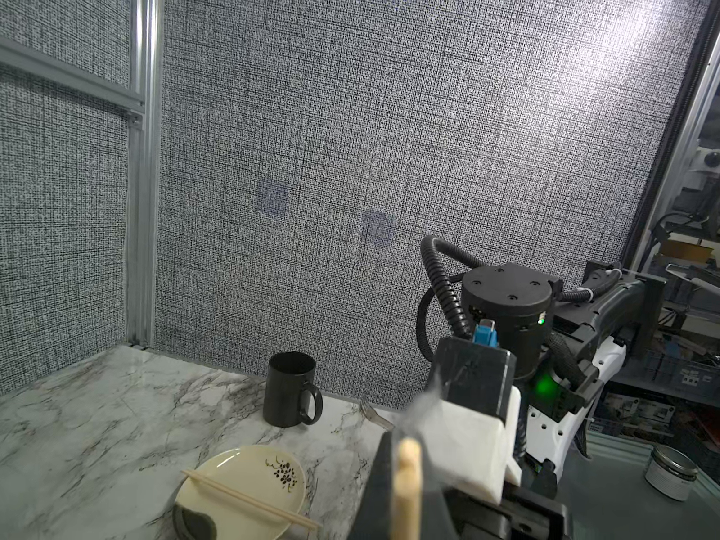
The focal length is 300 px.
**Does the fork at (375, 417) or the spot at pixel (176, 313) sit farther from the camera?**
spot at pixel (176, 313)

